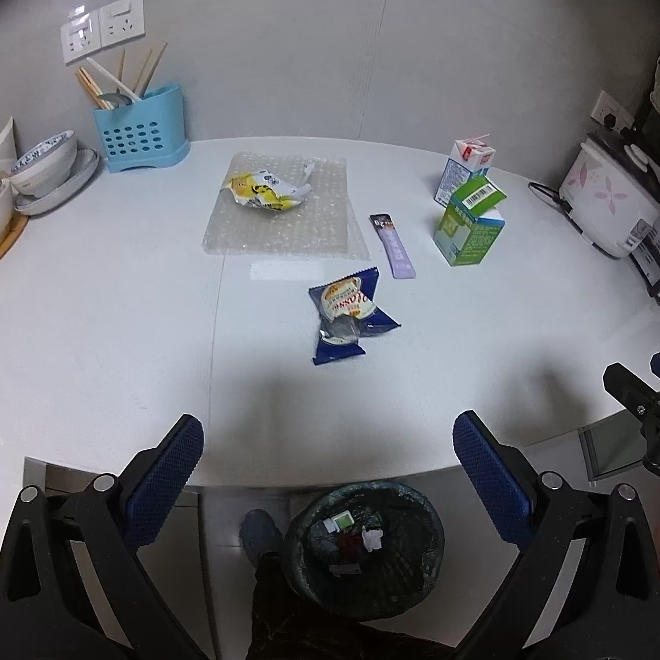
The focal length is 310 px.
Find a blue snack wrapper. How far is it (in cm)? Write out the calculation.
Location: (344, 305)
Edge pixels: (335, 281), (360, 354)
Size in the image = √((360 − 335)² + (354 − 281)²) = 77 px
Physical size ≈ 6.8 cm
Depth = focal length × physical size ÷ size in the image = 310 × 6.8 ÷ 77 = 27.4 cm
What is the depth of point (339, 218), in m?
0.369
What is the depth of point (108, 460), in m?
0.197
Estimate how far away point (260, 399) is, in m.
0.244
